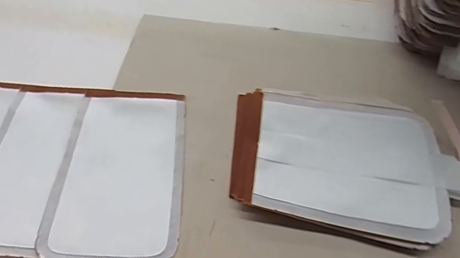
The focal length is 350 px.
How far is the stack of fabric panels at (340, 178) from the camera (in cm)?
36.3
